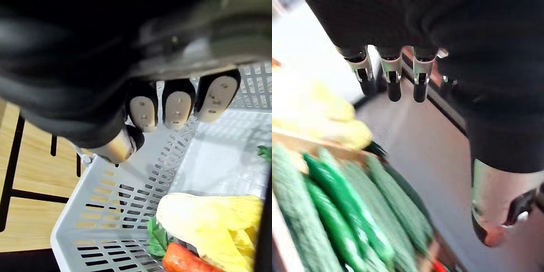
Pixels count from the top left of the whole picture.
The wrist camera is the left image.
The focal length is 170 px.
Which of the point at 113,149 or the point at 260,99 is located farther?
the point at 260,99

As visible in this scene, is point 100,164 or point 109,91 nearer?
point 109,91

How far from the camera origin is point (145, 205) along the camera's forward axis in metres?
0.300

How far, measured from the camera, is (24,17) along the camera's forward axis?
0.136 feet

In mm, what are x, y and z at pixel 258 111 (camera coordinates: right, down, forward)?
(224, -44, 299)

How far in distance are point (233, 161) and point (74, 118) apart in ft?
0.996

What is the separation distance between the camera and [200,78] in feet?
0.277

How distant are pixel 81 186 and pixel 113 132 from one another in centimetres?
14.6

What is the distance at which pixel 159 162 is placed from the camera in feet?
1.021

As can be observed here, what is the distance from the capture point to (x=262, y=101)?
27.8 centimetres

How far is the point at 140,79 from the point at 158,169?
25.6 cm

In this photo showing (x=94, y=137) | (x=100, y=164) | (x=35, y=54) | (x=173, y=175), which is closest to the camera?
(x=35, y=54)

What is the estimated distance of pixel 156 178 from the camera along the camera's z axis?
306mm

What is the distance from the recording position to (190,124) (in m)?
0.354

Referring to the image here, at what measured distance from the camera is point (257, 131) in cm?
28.4

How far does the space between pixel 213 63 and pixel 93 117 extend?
0.047m

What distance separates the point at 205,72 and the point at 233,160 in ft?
0.907

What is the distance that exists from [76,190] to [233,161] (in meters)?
0.256

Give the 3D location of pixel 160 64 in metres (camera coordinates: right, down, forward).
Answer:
(0.009, -0.026, 0.064)

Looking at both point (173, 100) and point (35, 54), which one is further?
point (173, 100)

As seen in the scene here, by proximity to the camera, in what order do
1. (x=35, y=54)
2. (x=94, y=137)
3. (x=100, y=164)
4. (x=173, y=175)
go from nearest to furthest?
(x=35, y=54) → (x=94, y=137) → (x=100, y=164) → (x=173, y=175)

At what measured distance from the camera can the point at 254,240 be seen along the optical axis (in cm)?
16.0

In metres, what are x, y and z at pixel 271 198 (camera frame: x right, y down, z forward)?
(0.041, 0.019, 0.048)
